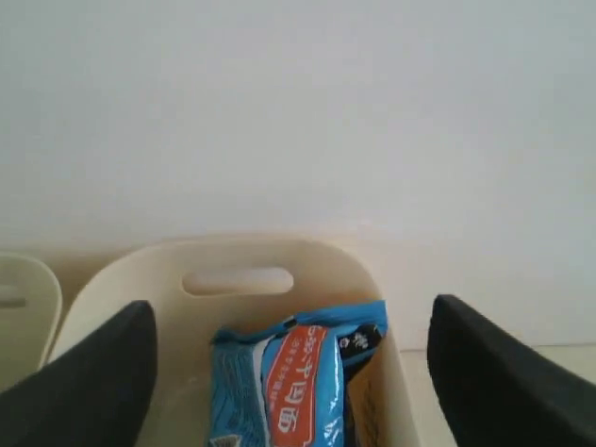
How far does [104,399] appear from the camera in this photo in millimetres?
76

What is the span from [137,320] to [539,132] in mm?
214

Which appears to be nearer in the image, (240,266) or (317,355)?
(317,355)

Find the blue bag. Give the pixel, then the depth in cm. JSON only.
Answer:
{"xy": [297, 385], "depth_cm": 24.7}

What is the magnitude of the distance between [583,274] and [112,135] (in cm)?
31.0

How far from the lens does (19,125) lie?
22.5 centimetres

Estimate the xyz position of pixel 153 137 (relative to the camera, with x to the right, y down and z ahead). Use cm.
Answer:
(-7.2, -4.3, 23.1)

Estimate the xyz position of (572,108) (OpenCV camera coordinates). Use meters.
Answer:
(0.131, -0.055, 0.223)

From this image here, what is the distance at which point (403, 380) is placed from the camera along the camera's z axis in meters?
0.24

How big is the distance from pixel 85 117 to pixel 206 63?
68mm

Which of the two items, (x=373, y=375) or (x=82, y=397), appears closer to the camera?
(x=82, y=397)

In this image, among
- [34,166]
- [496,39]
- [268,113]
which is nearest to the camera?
[496,39]

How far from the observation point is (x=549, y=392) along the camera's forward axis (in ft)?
0.25

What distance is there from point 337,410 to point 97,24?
0.685ft

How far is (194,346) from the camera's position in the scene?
33.6cm

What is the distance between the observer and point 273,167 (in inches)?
9.73

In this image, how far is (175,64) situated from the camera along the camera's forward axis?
0.20m

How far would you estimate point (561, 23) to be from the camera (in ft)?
0.62
